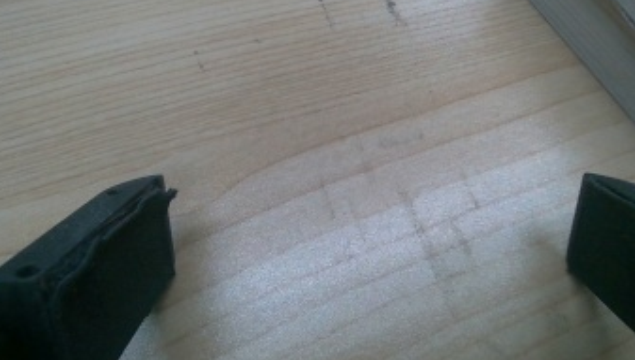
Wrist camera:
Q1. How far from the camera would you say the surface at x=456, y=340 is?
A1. approx. 9.1 cm

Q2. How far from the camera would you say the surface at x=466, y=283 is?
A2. approx. 9.5 cm

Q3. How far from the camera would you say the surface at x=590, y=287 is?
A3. approx. 9.0 cm

